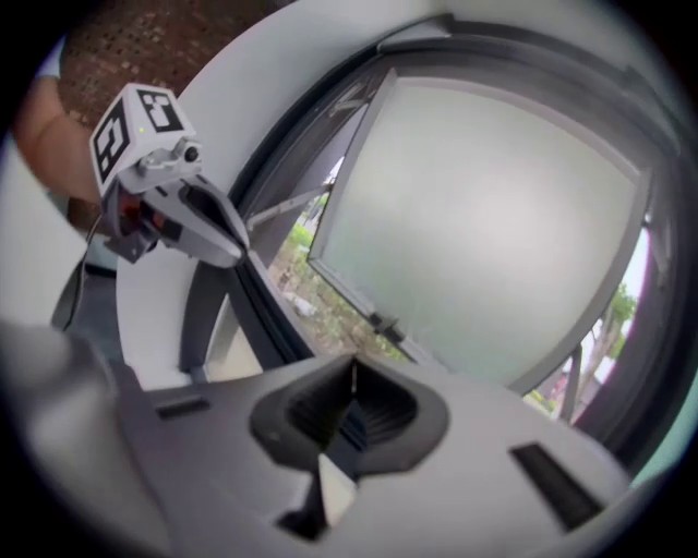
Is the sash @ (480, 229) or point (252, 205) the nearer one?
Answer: the sash @ (480, 229)
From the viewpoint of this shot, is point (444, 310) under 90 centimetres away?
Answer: yep
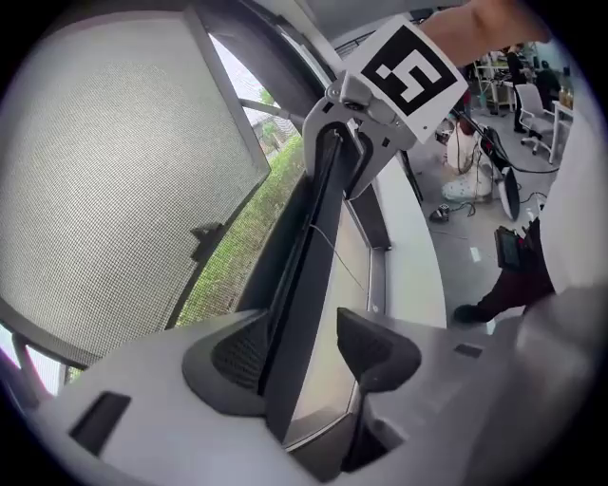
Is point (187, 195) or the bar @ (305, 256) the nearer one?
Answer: the bar @ (305, 256)
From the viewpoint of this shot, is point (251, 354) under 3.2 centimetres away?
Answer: nope
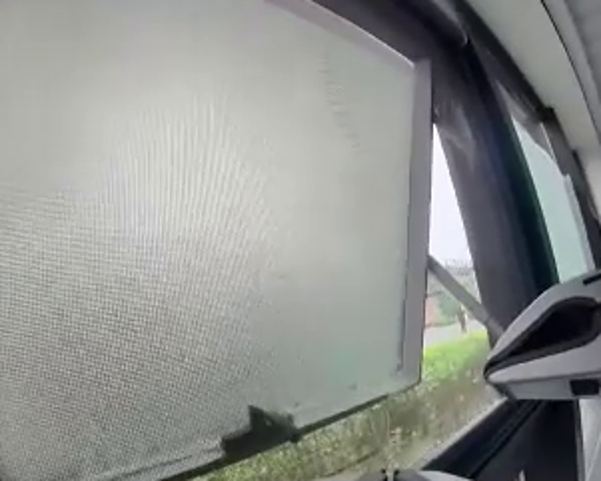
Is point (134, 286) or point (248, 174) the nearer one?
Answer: point (134, 286)
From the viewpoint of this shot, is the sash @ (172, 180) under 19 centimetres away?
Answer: nope
